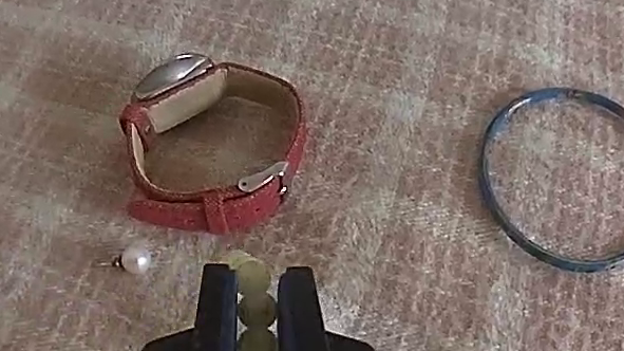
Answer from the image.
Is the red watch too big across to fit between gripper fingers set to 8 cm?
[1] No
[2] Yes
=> 1
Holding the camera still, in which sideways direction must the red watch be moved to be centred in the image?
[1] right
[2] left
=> 1
